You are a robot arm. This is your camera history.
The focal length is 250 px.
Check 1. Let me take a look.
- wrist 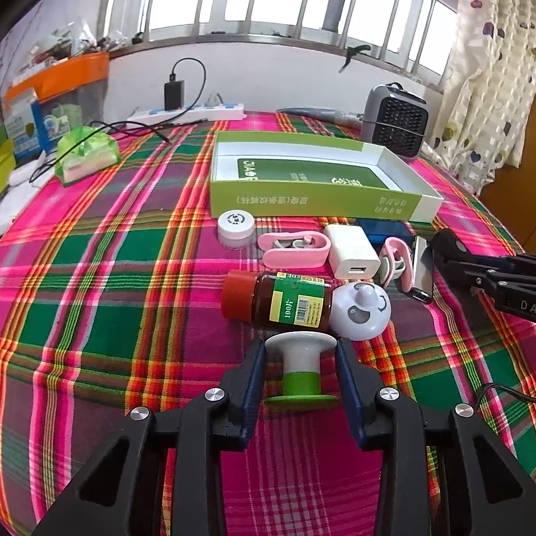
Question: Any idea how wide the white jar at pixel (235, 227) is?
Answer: 2.7 cm

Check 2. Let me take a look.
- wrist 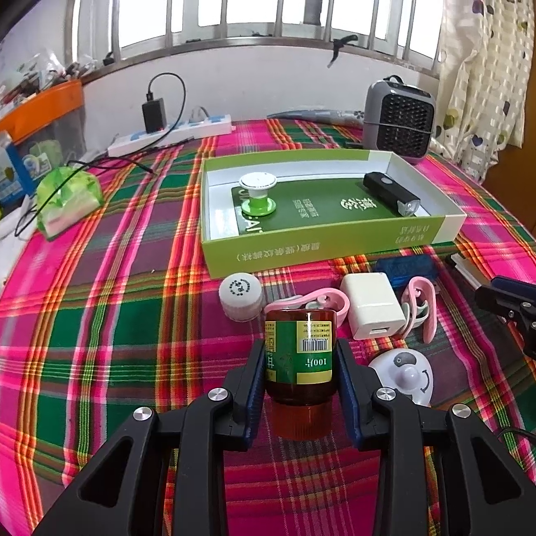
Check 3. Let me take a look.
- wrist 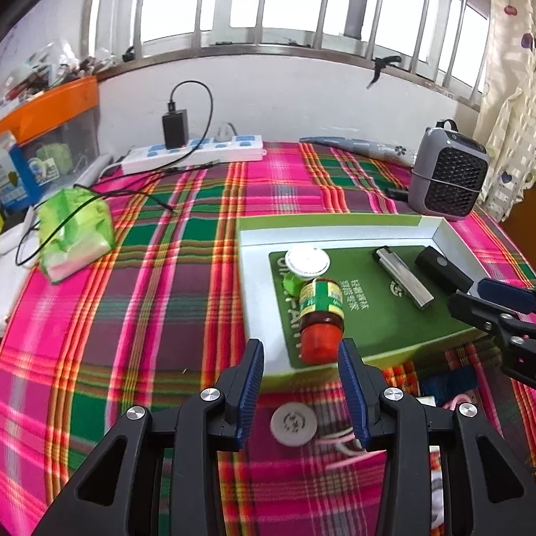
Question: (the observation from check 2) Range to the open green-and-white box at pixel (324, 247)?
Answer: 18.3 cm

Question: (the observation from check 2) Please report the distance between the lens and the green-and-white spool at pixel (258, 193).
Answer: 21.2 cm

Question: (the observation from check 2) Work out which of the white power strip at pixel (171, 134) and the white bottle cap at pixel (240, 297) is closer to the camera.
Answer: the white bottle cap

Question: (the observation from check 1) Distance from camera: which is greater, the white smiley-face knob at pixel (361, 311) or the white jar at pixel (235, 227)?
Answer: the white jar

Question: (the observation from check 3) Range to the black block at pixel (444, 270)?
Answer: 22.2 cm

